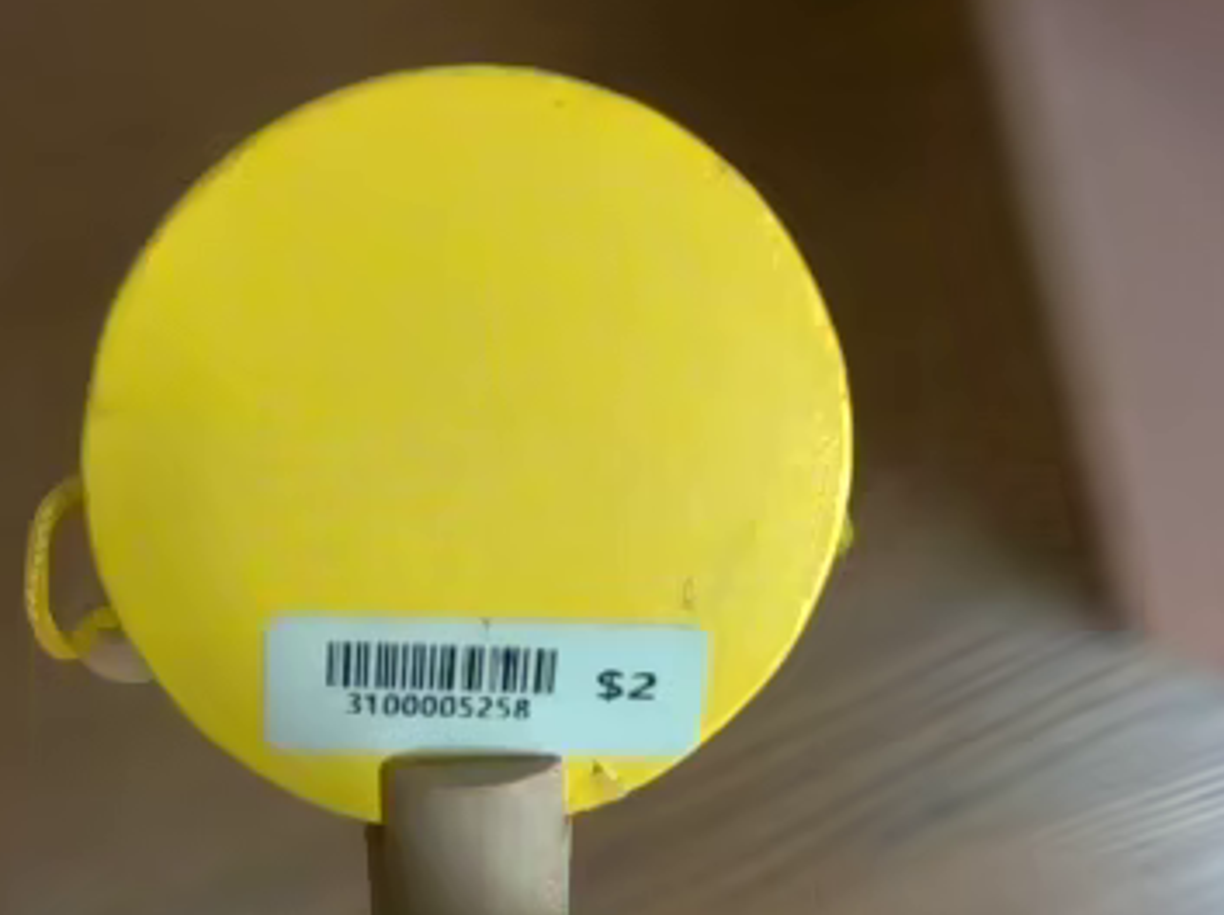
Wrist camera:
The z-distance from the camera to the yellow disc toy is 7.2 centimetres.
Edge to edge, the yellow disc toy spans 4.8 centimetres.
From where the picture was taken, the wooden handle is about 7.4 centimetres away.
